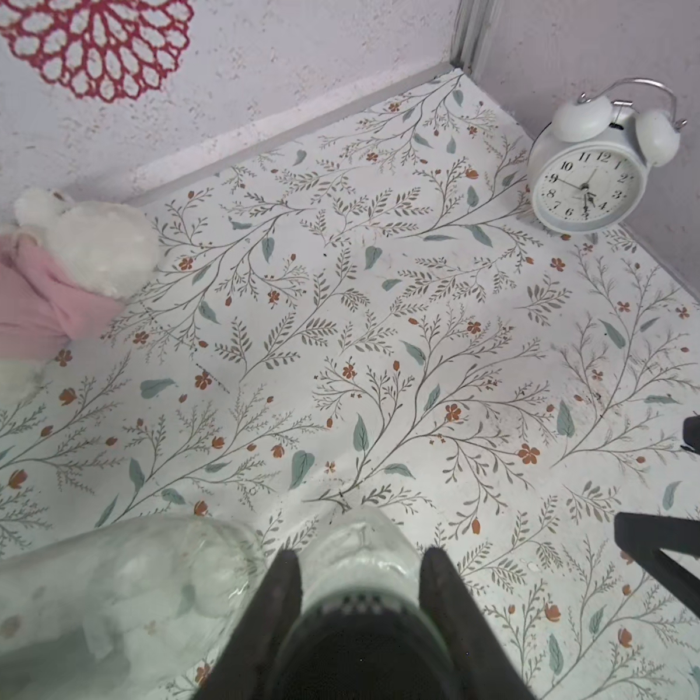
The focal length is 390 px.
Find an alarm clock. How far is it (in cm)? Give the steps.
Location: (597, 151)
Edges: (554, 117), (645, 185)
Span in pixels = sqrt((645 - 554)^2 + (185 - 117)^2) = 114 px
Physical span ≈ 10.7 cm
Depth = focal length * physical span / span in pixels = 390 * 10.7 / 114 = 36.6 cm
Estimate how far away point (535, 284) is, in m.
0.42
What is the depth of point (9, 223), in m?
0.43
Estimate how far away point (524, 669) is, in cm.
29.1
